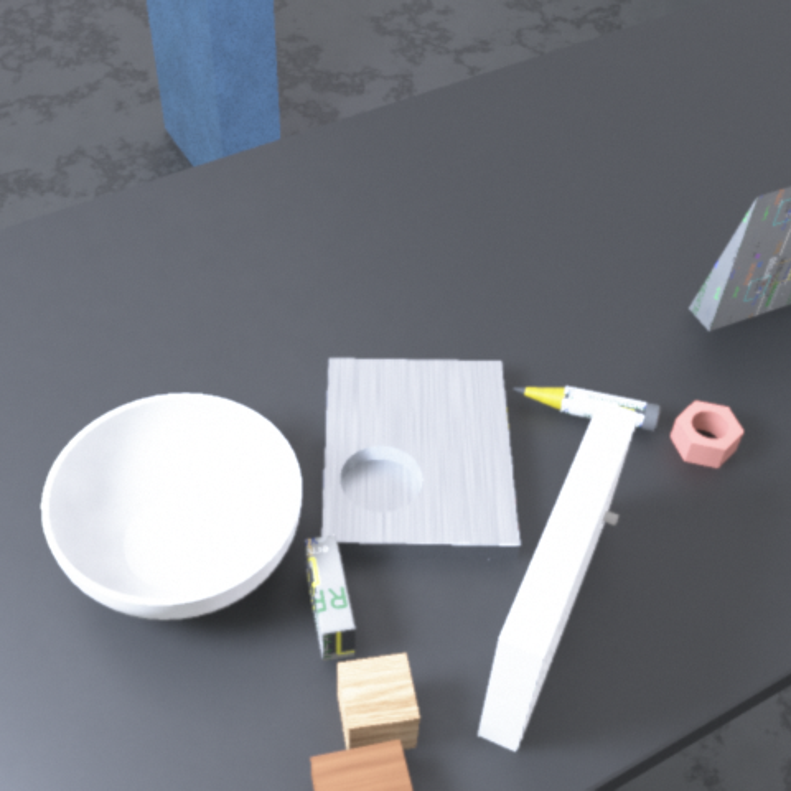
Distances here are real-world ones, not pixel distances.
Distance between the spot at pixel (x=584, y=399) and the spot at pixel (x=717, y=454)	0.095 m
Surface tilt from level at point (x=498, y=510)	0°
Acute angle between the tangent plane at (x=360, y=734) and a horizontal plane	88°
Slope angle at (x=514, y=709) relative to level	90°
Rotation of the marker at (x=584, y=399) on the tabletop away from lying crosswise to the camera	14°
